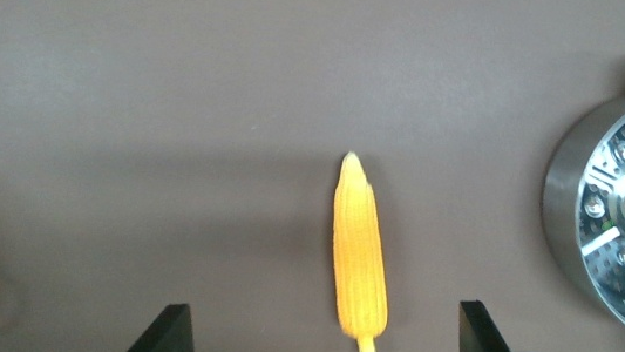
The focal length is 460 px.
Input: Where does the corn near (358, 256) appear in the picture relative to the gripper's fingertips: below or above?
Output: above
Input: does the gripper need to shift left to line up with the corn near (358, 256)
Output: no
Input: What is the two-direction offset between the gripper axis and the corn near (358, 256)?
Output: right: 0.6 in; down: 3.1 in
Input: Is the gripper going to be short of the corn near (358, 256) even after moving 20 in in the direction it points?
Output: no
